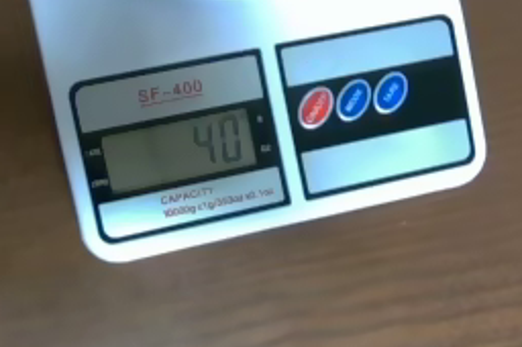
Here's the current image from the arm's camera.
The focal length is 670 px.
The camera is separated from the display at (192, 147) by 22.6 cm.
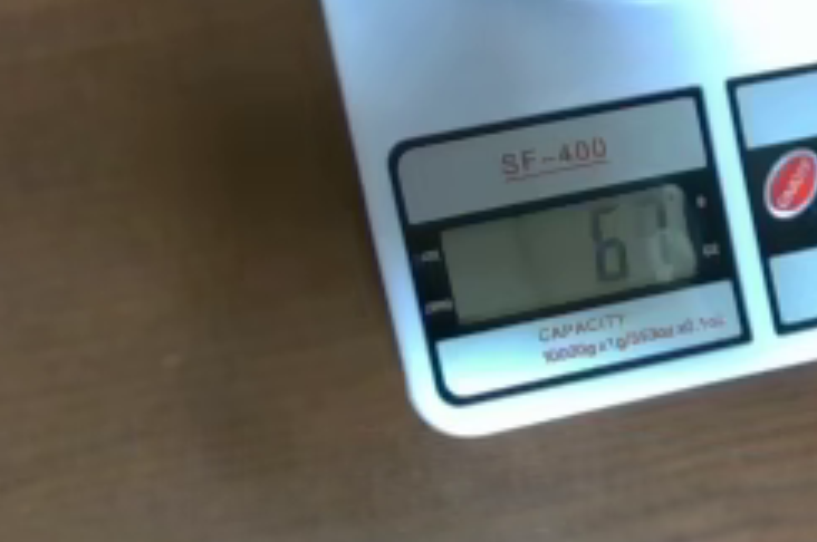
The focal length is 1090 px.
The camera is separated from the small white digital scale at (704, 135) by 23.0 cm.
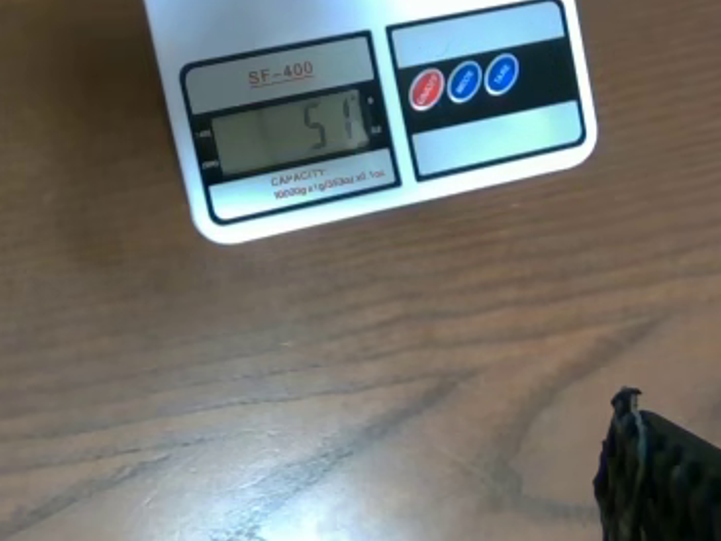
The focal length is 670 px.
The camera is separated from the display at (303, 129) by 22.6 cm.
